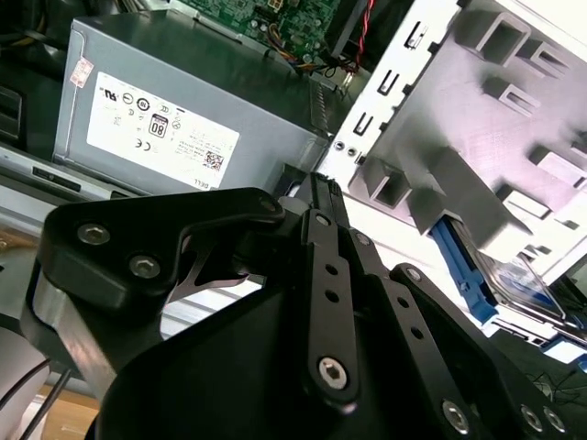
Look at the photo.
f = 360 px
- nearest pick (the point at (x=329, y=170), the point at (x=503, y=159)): point at (x=329, y=170)
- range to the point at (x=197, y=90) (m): 0.186
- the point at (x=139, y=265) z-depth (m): 0.074
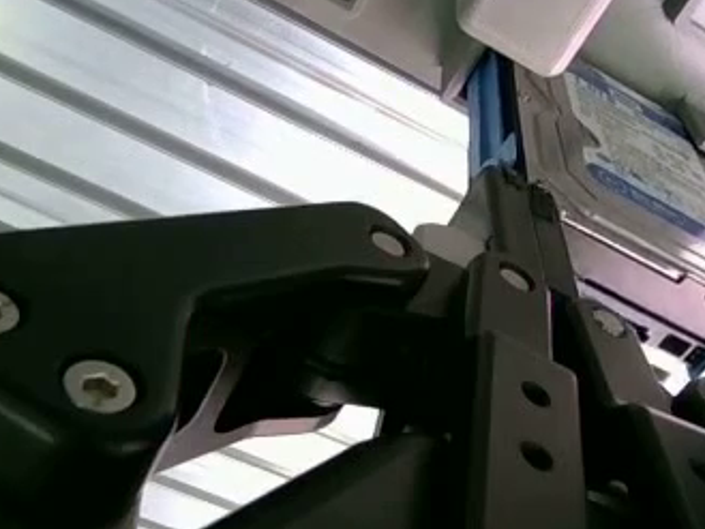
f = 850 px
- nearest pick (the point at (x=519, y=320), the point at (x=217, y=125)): point at (x=519, y=320)
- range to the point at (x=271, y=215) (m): 0.112
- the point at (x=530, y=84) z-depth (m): 0.268
